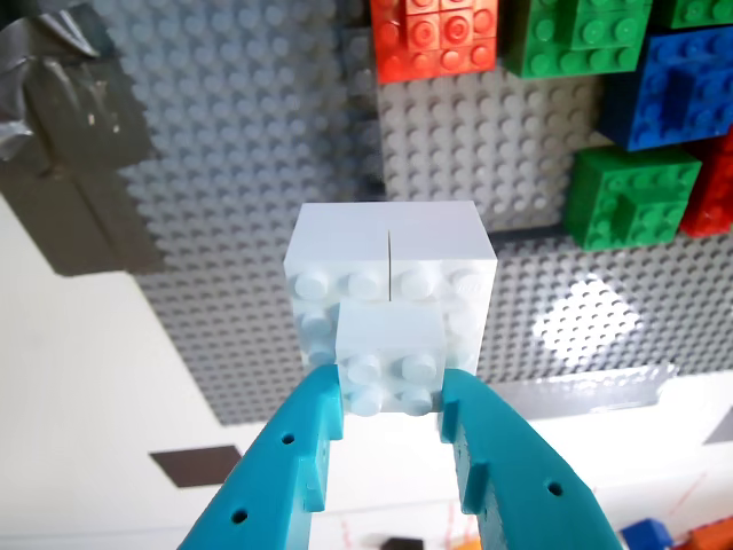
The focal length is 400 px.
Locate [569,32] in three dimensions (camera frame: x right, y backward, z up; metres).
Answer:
(0.048, -0.098, 0.058)

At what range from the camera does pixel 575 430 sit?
10.00 inches

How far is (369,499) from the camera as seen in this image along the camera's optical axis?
0.296 metres

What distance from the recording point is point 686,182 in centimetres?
12.8

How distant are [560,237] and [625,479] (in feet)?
0.836

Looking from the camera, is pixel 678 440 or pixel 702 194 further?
pixel 678 440

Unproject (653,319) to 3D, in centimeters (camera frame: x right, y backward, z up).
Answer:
(13.8, -19.6, -2.3)

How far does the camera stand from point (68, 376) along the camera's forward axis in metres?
0.203

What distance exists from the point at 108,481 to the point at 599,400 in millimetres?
320

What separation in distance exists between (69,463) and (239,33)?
28.1 centimetres

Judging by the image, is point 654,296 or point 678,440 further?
point 678,440

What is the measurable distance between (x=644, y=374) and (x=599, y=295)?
7.6cm

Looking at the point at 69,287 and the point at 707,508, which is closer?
the point at 69,287

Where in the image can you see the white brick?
[388, 307]

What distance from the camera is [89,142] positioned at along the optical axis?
0.431 feet

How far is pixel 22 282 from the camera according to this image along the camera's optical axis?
167 mm

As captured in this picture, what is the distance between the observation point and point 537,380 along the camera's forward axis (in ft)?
0.720

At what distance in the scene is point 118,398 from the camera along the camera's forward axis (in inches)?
8.46
